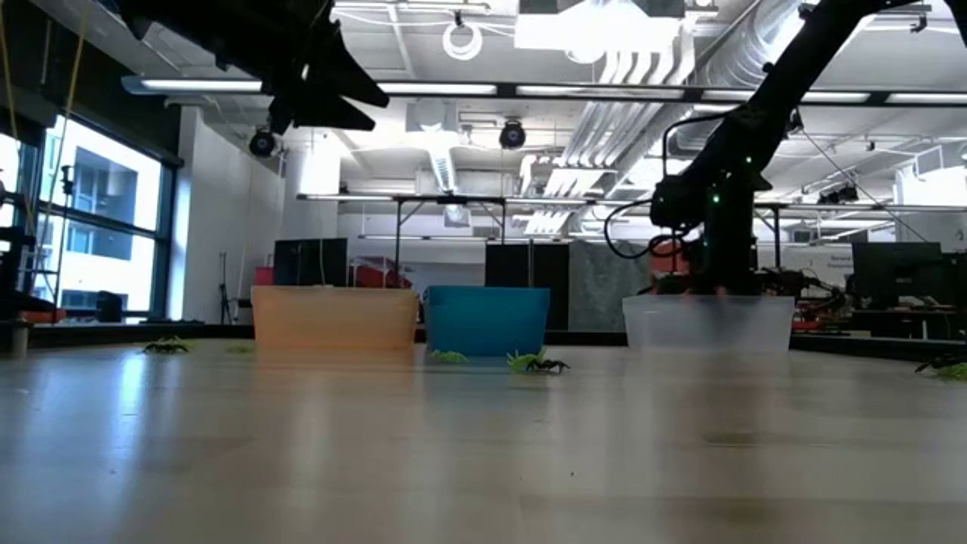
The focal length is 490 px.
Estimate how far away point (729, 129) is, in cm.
60.5
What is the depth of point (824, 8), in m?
0.53
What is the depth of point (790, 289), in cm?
61.9
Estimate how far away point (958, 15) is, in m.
0.44
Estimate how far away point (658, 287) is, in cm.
63.9
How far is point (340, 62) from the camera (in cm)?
44.0
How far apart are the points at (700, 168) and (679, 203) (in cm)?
5.6
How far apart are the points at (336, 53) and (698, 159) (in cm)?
44.9
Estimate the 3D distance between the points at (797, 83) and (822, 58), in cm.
3.4
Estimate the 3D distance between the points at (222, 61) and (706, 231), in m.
0.57
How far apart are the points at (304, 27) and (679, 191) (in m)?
0.51
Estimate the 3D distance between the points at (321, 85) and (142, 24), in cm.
15.2
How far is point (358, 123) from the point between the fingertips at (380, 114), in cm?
2.7
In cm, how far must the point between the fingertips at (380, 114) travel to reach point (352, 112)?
3.3
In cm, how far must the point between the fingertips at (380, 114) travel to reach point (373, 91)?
3.3
